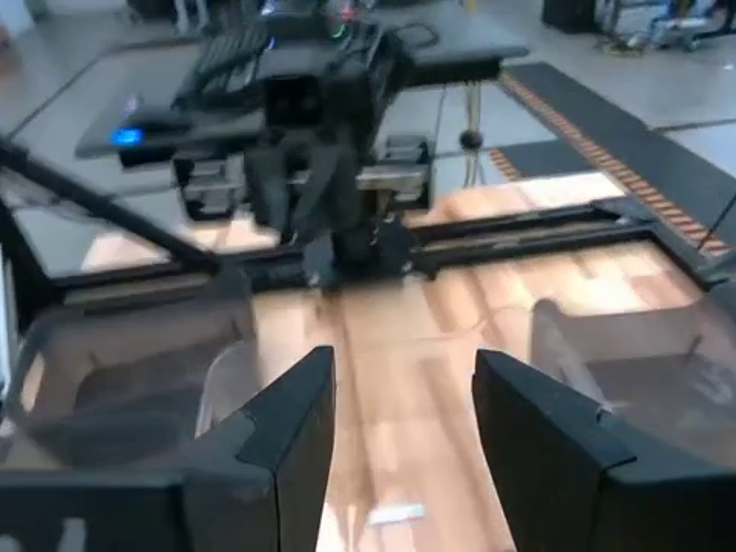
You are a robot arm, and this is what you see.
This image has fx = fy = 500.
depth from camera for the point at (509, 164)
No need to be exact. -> 259 cm.
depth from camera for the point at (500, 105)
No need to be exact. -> 325 cm.
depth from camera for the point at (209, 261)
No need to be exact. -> 56 cm.
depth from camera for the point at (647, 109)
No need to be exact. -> 306 cm.
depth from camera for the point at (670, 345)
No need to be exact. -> 49 cm.
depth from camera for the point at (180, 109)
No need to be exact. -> 86 cm.
